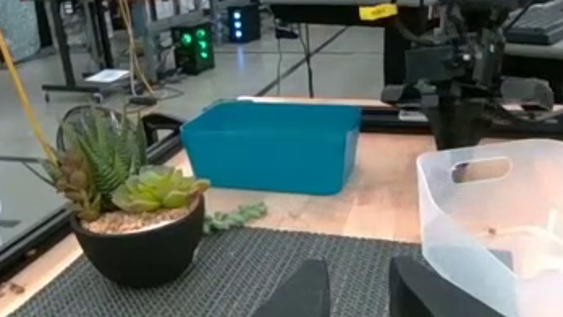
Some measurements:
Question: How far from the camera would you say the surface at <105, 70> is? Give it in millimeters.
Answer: 4461

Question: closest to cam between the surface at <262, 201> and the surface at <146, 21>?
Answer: surface at <262, 201>

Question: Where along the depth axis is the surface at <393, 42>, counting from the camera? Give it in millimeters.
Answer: 1153

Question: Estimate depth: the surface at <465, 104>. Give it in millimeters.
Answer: 530

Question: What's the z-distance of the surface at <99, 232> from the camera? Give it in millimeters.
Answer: 380

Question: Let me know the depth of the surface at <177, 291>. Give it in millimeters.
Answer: 403

